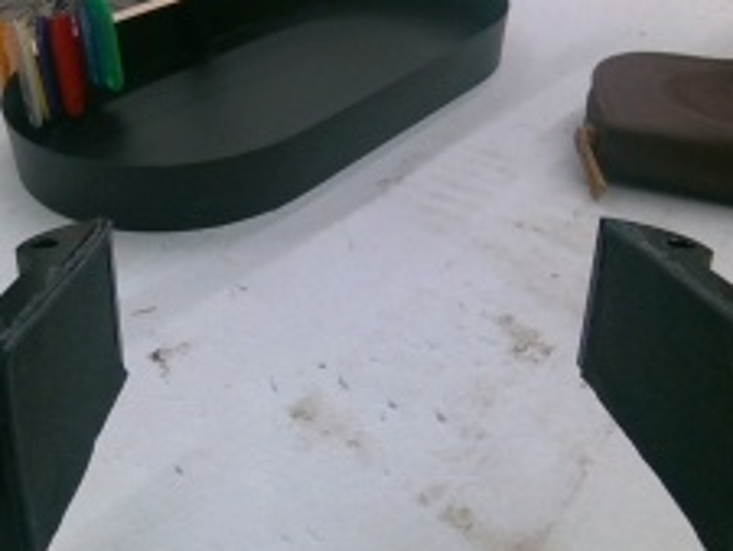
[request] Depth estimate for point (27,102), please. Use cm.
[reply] 30.4
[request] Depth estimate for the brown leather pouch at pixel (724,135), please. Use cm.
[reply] 29.2
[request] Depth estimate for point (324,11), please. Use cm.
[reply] 45.9
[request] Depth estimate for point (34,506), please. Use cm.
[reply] 7.4
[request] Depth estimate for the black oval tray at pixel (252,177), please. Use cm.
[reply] 26.8
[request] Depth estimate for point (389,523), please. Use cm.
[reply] 18.0
